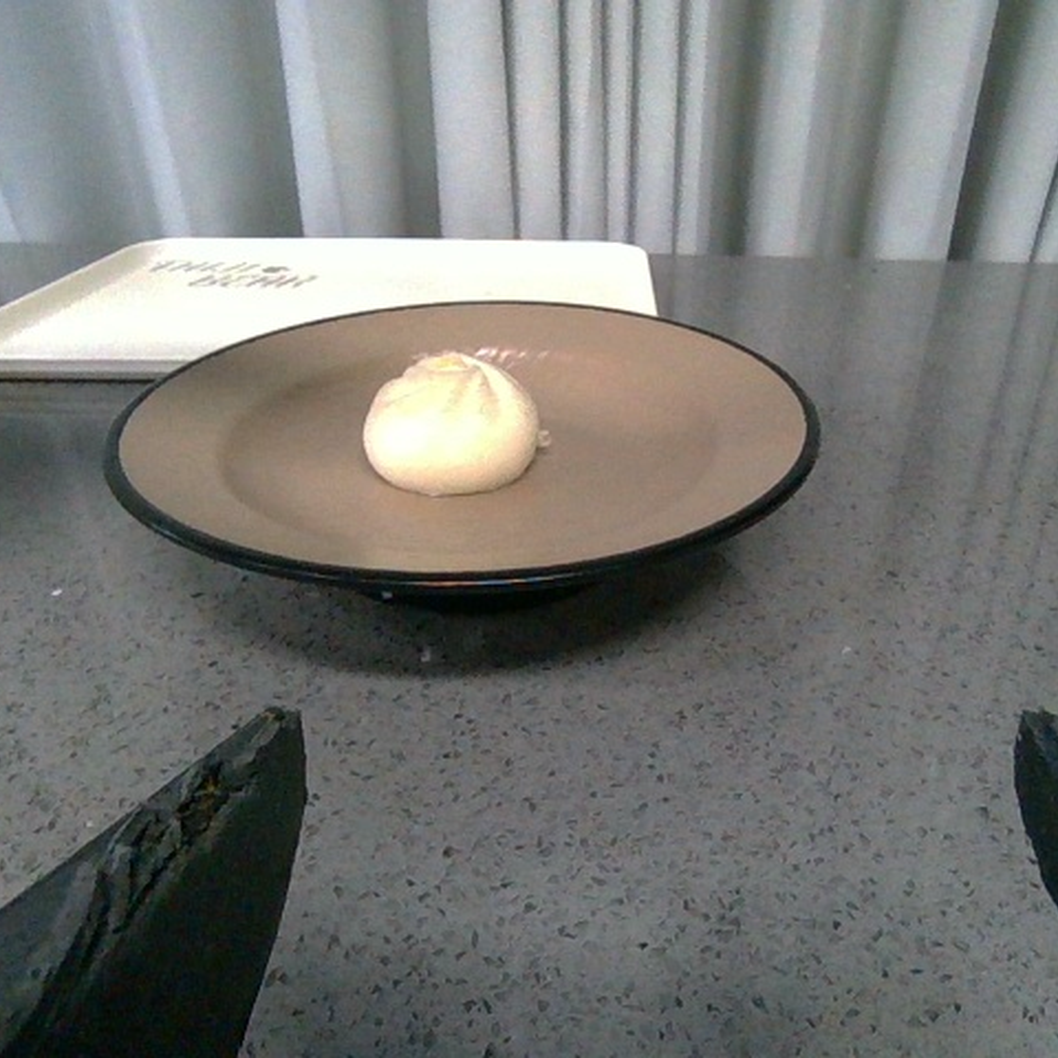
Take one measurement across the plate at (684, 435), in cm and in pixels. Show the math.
Actual span: about 20.6 cm
Edges: (106, 463), (817, 436)
Span in pixels = sqrt((817 - 106)^2 + (463 - 436)^2) = 712 px
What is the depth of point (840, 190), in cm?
66.4
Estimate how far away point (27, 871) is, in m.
0.182
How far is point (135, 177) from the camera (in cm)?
70.5
